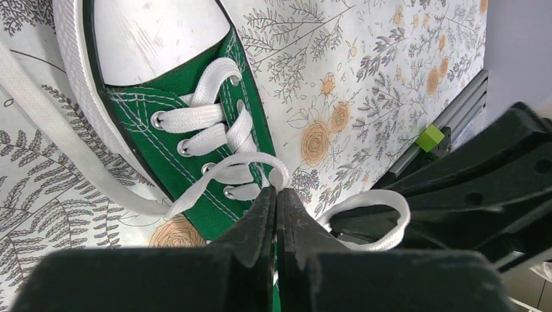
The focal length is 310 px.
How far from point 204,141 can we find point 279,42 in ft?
0.41

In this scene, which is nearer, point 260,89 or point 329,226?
point 329,226

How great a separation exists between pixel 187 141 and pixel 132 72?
0.122ft

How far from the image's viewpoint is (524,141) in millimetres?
154

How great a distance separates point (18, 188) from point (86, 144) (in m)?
0.03

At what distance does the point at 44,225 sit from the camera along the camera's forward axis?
15.8 cm

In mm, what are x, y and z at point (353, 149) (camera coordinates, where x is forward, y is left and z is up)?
(336, -83, 7)

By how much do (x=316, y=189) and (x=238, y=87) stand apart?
6.40 inches

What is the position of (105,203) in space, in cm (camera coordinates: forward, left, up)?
(17.6, 9.5, -2.7)

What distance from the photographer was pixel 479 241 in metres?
0.17

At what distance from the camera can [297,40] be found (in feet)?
0.81

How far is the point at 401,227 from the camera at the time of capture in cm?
16.9

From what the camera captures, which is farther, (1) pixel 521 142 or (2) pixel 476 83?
(2) pixel 476 83

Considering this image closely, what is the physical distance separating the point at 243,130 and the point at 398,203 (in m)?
0.10

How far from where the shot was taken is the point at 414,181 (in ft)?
0.59

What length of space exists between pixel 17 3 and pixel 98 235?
0.387 ft

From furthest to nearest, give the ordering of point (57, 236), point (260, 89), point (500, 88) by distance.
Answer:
1. point (500, 88)
2. point (260, 89)
3. point (57, 236)

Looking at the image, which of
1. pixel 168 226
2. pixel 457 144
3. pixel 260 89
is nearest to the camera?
pixel 168 226

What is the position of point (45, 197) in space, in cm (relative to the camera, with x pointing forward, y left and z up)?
(15.6, 11.4, -2.1)

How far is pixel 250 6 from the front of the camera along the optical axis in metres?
0.21

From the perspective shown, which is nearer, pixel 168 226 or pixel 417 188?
pixel 417 188

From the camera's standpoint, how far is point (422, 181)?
17.8cm

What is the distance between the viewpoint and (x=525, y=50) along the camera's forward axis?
1.817 feet
